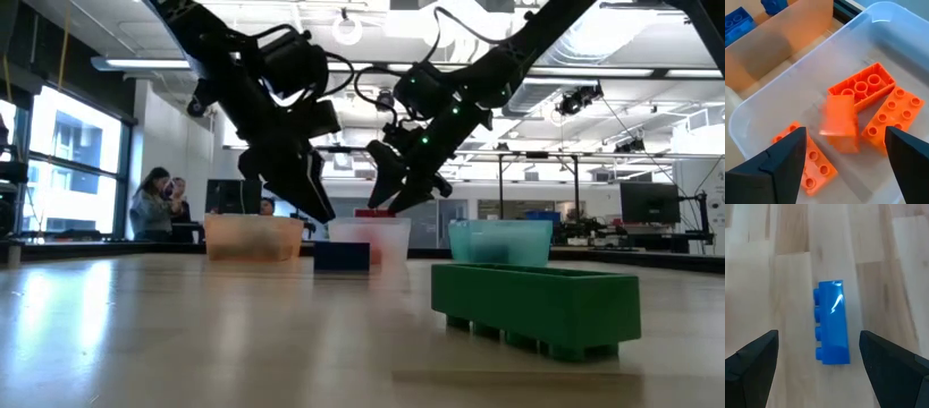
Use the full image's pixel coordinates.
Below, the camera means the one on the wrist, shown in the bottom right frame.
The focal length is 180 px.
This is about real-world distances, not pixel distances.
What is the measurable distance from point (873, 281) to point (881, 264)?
0.020 meters

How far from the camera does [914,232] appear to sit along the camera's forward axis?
7.83 inches

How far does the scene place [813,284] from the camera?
18.3cm

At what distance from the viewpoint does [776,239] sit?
0.651ft

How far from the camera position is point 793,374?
160 millimetres

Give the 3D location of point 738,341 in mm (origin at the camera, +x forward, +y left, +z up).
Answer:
(167, 85, -35)

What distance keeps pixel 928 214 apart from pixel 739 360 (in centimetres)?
22.8

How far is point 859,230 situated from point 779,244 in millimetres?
87

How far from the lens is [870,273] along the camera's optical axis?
7.34 inches

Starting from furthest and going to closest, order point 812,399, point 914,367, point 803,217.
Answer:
point 803,217
point 812,399
point 914,367

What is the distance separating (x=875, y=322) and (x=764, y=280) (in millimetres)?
117

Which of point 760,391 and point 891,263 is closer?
point 760,391

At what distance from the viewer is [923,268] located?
0.188 meters

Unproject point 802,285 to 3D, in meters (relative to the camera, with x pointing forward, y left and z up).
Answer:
(0.183, 0.025, 0.021)

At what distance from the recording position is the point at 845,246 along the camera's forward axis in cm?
19.5

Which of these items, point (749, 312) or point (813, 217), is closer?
point (749, 312)

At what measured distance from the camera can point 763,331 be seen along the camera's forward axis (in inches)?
6.70
